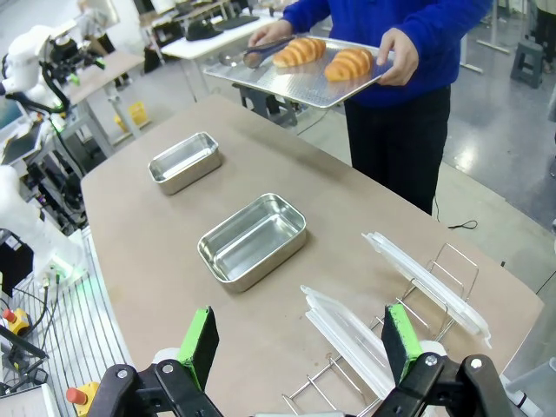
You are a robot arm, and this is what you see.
What distance is the surface at <479, 247> from the camera at?
136.6 cm
Camera distance of the surface at <417, 298>?
45.7 cm
Which is closer to the camera if you compare the surface at <78, 400> and the surface at <473, 297>?
the surface at <473, 297>
